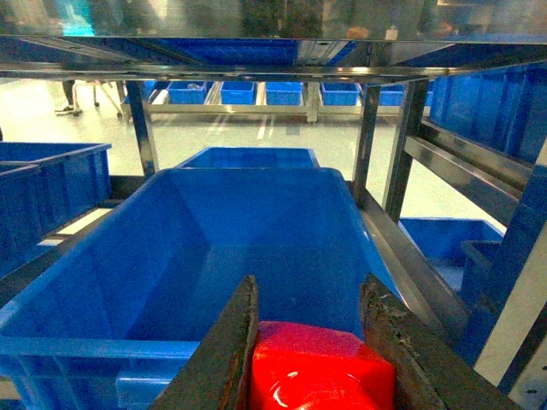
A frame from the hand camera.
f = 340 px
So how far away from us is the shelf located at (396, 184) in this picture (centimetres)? 101.3 cm
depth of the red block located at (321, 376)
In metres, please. 0.069 m
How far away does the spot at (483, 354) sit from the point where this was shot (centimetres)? 35.9 cm
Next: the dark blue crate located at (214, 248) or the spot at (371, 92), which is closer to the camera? The dark blue crate located at (214, 248)
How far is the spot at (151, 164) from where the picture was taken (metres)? 1.072 m
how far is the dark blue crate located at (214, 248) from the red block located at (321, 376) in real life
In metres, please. 0.632 m
